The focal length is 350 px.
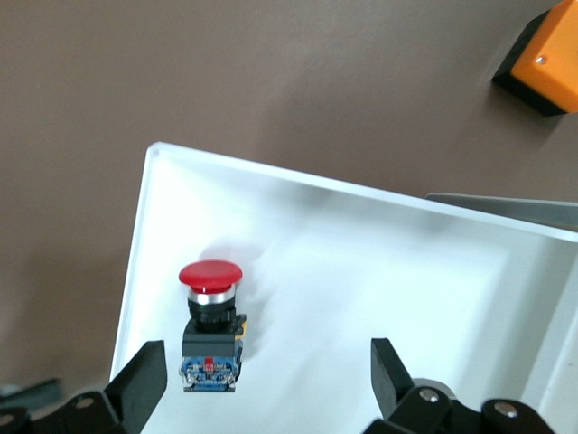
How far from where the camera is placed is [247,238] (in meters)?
0.24

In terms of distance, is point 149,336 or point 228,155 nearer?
point 149,336

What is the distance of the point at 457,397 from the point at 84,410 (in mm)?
264

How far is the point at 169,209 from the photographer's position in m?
0.24

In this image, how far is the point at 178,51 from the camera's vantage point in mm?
357

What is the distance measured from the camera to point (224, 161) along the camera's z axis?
20.3 centimetres

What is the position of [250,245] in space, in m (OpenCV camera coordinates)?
(-0.028, 0.019, 0.245)

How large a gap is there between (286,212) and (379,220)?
0.07m

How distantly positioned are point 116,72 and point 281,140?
18.3cm

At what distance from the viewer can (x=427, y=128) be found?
37.5 cm

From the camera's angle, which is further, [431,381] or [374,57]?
[374,57]

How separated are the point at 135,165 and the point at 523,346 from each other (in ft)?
1.27

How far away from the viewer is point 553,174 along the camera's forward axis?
38.5 centimetres

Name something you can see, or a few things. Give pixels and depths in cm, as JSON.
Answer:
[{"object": "button", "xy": [210, 316], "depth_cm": 21.2}, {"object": "drawer floor", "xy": [378, 289], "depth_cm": 25.3}]

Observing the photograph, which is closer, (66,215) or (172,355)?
(172,355)

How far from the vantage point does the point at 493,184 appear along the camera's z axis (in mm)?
385

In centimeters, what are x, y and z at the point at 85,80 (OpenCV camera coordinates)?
(-21.3, -14.3, 35.8)

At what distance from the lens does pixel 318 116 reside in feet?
1.22
